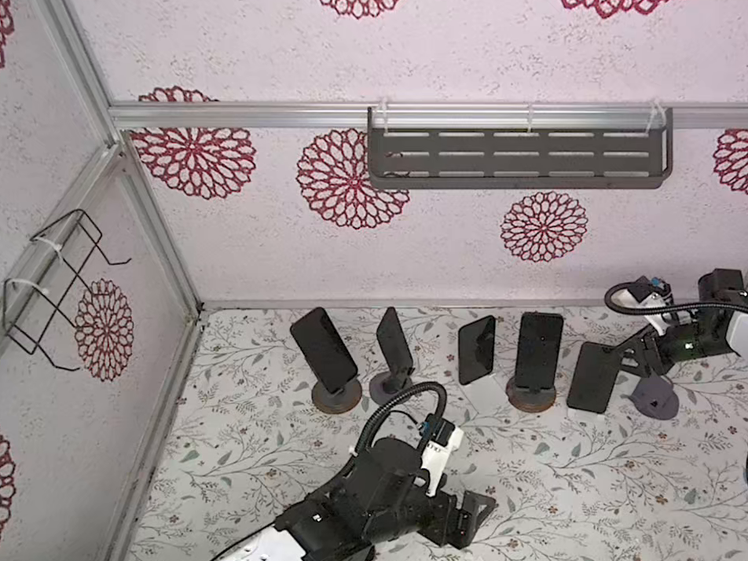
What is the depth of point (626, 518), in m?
0.939
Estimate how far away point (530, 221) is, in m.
1.141
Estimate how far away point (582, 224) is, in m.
1.146
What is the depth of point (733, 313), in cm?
75.5
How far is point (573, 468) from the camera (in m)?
0.998
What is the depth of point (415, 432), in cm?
70.0
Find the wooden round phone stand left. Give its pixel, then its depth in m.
(328, 402), 1.062 m
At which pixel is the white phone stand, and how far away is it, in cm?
(488, 398), 108.5 cm
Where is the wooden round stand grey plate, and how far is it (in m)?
(530, 401), 1.081 m
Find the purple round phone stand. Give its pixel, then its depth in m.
(383, 386), 1.089 m
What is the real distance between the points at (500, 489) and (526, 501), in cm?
4.8
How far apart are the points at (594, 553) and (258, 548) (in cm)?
55.6
